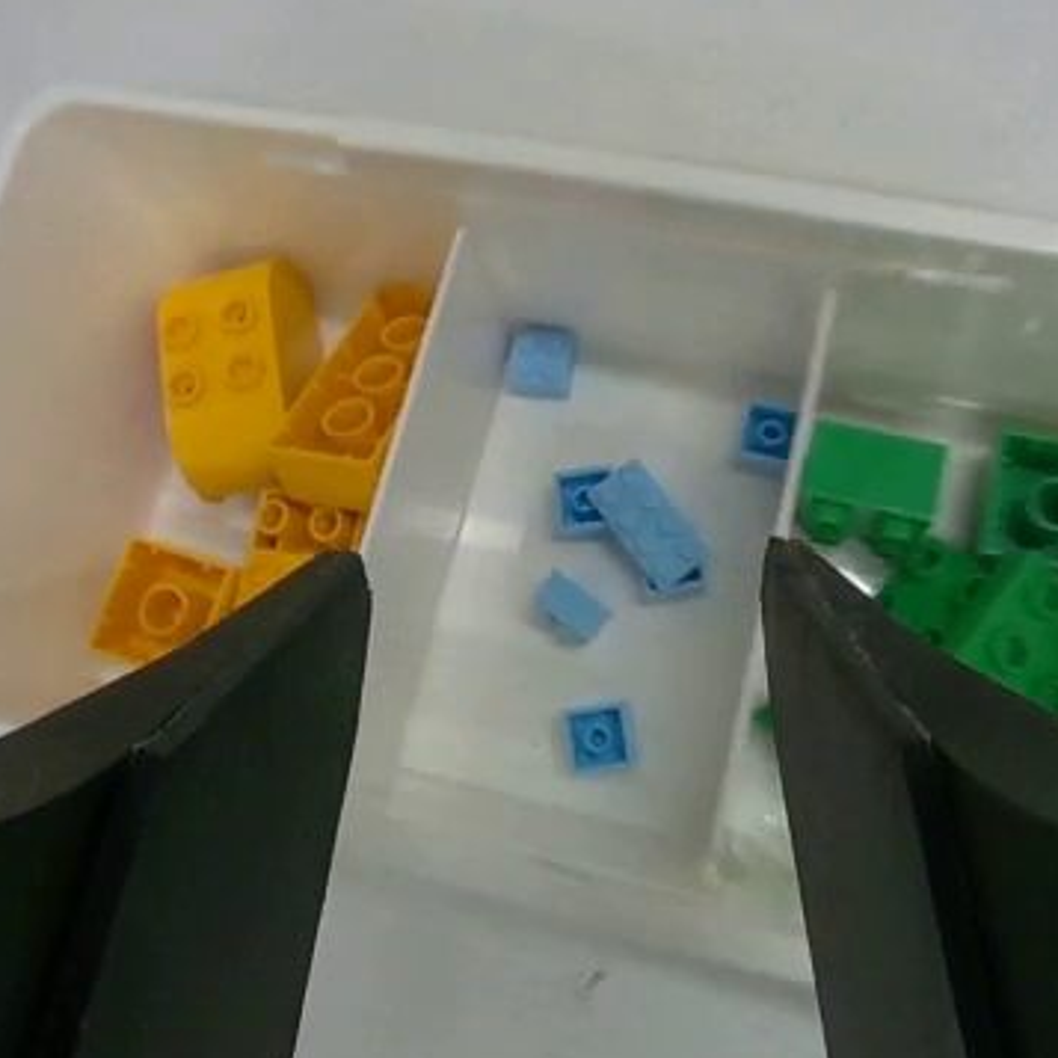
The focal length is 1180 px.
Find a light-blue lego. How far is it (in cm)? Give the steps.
Location: (576, 611)
Edge pixels: (545, 580), (597, 633)
Span in pixels = √((597 - 545)² + (633 - 580)²) = 74 px
Physical span ≈ 1.8 cm
Depth = focal length · physical span / span in pixels = 1180 · 1.8 / 74 = 28.7 cm
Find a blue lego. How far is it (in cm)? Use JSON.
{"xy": [594, 730], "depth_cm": 28.9}
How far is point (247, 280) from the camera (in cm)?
30.7
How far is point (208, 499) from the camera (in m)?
0.307
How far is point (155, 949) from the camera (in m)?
0.081
